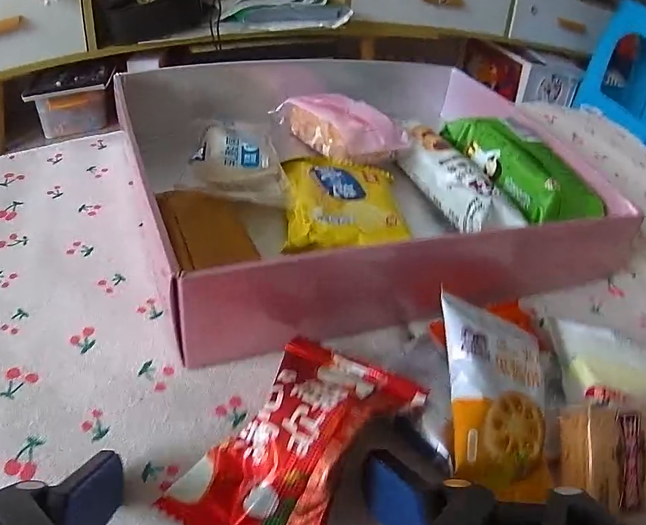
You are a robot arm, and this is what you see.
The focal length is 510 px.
Can you see whether the orange-and-white lotus-chip bag located at <496, 396> or point <483, 269> is farther from the camera? Tell me briefly.
That's point <483, 269>.
Measure how far the red packet located at <294, 458> and the pink box located at <383, 286> are from each other. I need it in m. Tell me briefly.
Somewhere around 0.075 m.
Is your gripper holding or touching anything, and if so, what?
It doesn't appear to be gripping anything, though a red snack packet lies between its open jaws.
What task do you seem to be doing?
Sorting snacks into a box
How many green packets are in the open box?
One
